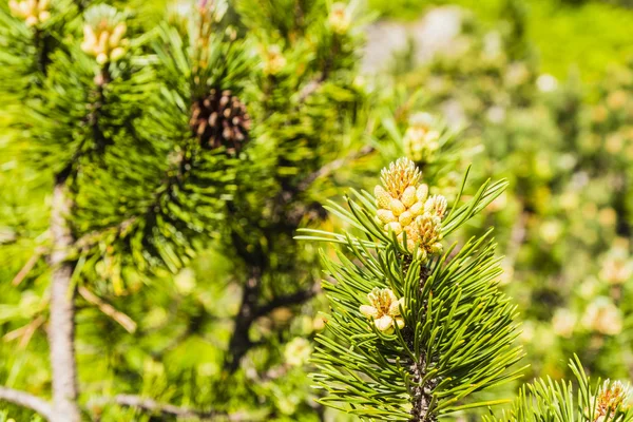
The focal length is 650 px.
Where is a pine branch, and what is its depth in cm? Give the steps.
Pixel: (244, 321)
Edges: (230, 372), (257, 266)
Size in pixels = sqrt((257 - 230)^2 + (372 - 266)^2) = 109 px
True size ≈ 8.6 cm
Depth = focal length * true size / size in pixels = 650 * 8.6 / 109 = 51.3 cm
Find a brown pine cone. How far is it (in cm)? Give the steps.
Pixel: (221, 121)
Edges: (199, 99), (243, 146)
Size in pixels = sqrt((243 - 199)^2 + (146 - 99)^2) = 64 px
True size ≈ 3.6 cm
Depth = focal length * true size / size in pixels = 650 * 3.6 / 64 = 36.6 cm
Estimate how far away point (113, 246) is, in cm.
37.7
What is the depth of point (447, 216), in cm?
27.9
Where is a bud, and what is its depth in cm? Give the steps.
Pixel: (410, 209)
Edges: (389, 165), (430, 253)
Size in pixels = sqrt((430 - 389)^2 + (253 - 165)^2) = 97 px
True size ≈ 4.2 cm
Depth = focal length * true size / size in pixels = 650 * 4.2 / 97 = 28.1 cm
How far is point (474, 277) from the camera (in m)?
0.28
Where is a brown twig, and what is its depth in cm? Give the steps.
Pixel: (332, 167)
Edges: (296, 187), (372, 147)
Size in pixels = sqrt((372 - 296)^2 + (187 - 147)^2) = 86 px
True size ≈ 6.1 cm
Depth = focal length * true size / size in pixels = 650 * 6.1 / 86 = 46.1 cm
